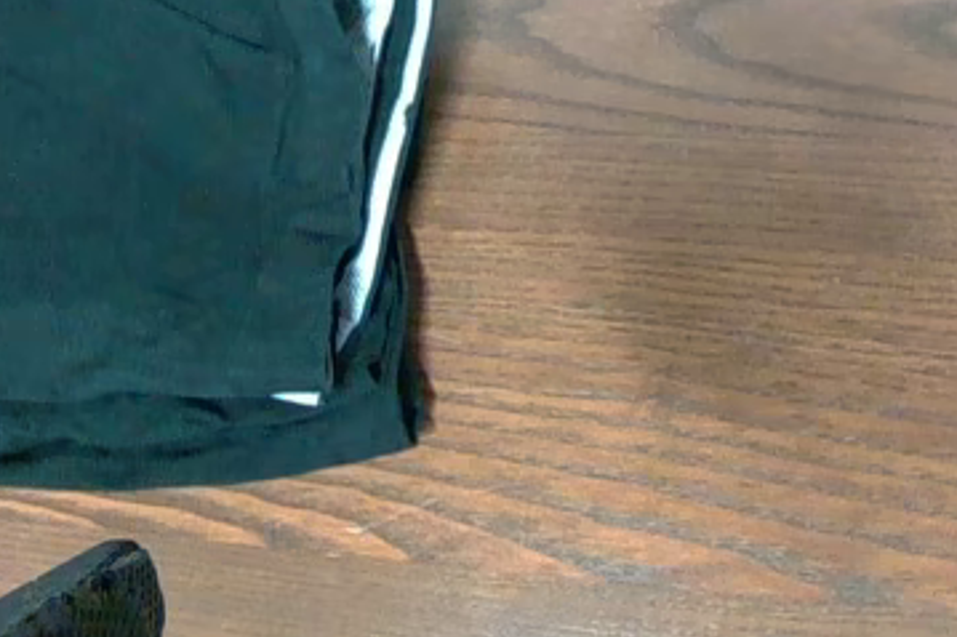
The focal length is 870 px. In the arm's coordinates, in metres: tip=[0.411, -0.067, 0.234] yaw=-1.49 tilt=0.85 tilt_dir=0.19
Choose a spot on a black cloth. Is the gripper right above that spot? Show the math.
Black cloth: pixel (115, 233)
Where the gripper would land: (641, 620)
Gap right in the image: about -0.213 m
Gap up in the image: about 0.146 m
Image right, in the arm's axes = (cos(yaw), sin(yaw)) = (cos(-1.49), sin(-1.49)) = (0.081, -0.997)
Image up, in the arm's axes = (-sin(yaw), cos(yaw)) = (0.997, 0.081)
Move = gap right * image right + gap up * image up = -0.213 * (0.081, -0.997) + 0.146 * (0.997, 0.081) = (0.128, 0.224) m
Target = tip + move = (0.411, -0.067) + (0.128, 0.224) = (0.539, 0.157) m
Distance to move = sqrt(0.128^2 + 0.224^2) = 0.258 m
Lined up (within 0.02 m)? 0.258 >= 0.02, so no
